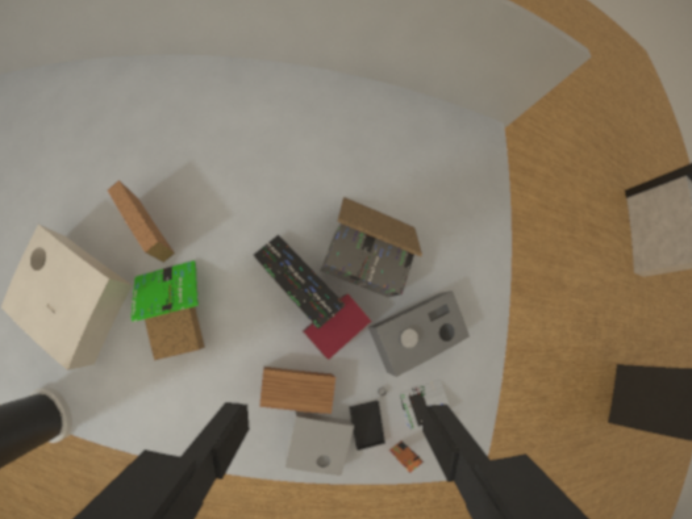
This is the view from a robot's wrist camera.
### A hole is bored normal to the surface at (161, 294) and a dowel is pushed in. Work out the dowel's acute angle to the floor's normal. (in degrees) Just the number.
35

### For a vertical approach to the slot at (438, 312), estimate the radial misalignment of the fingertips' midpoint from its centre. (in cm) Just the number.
20.8

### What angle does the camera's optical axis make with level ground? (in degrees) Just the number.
74

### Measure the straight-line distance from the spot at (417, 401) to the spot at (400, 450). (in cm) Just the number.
7.8

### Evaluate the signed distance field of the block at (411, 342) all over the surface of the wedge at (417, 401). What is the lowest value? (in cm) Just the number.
3.6

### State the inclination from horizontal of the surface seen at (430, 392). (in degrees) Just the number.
23

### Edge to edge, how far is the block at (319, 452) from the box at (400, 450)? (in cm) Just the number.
7.3

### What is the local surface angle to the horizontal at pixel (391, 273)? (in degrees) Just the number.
0

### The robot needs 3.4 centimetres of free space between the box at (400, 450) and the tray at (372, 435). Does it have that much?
no

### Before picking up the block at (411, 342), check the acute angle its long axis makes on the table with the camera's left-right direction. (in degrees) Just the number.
24

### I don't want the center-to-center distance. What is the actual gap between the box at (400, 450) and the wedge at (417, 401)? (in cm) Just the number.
2.3

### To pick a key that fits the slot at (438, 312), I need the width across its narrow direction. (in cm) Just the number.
1.4

